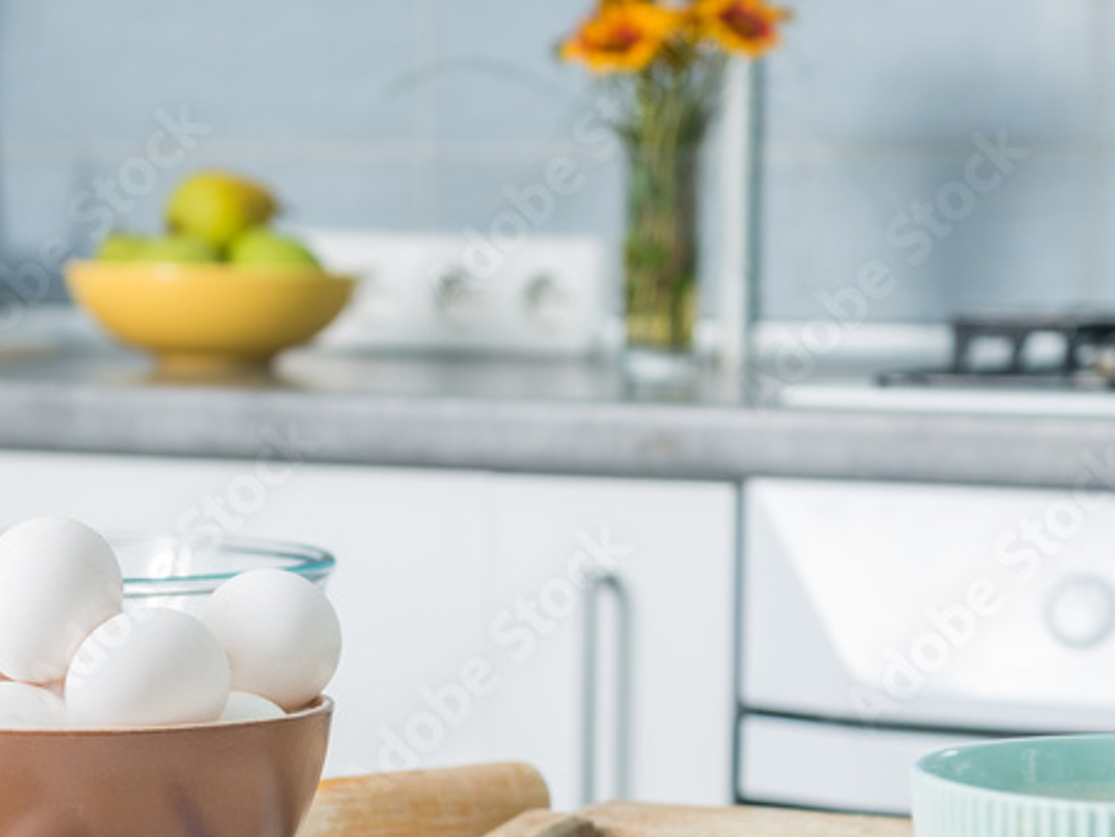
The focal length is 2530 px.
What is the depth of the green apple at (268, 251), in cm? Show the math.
Endpoints: (225, 257), (319, 261)
Real span ~ 9.4 cm
Apparent span = sqrt((319 - 225)**2 + (261 - 257)**2) = 94 px
Distance = focal length * real span / apparent span = 2530 * 9.4 / 94 = 253.0 cm
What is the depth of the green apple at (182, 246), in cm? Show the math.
Endpoints: (145, 246), (223, 251)
Real span ~ 7.8 cm
Apparent span = sqrt((223 - 145)**2 + (251 - 246)**2) = 78 px
Distance = focal length * real span / apparent span = 2530 * 7.8 / 78 = 253.0 cm
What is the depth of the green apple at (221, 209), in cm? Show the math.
Endpoints: (165, 209), (277, 209)
Real span ~ 11.4 cm
Apparent span = 277 - 165 = 112 px
Distance = focal length * real span / apparent span = 2530 * 11.4 / 112 = 257.5 cm
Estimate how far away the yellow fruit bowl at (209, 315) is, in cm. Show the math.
Endpoints: (63, 275), (355, 286)
Real span ~ 28.6 cm
Apparent span = sqrt((355 - 63)**2 + (286 - 275)**2) = 292 px
Distance = focal length * real span / apparent span = 2530 * 28.6 / 292 = 247.8 cm
